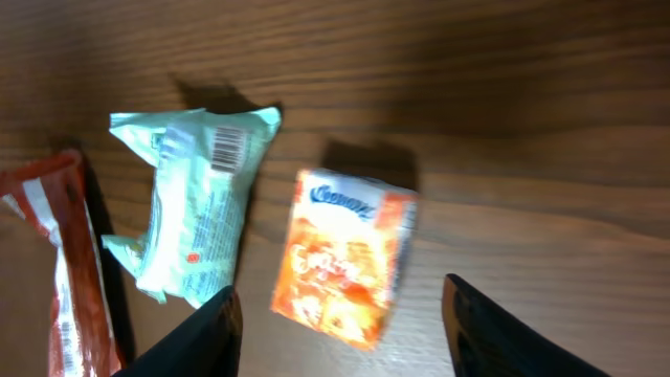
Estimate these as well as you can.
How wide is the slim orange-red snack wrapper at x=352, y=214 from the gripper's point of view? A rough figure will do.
5 centimeters

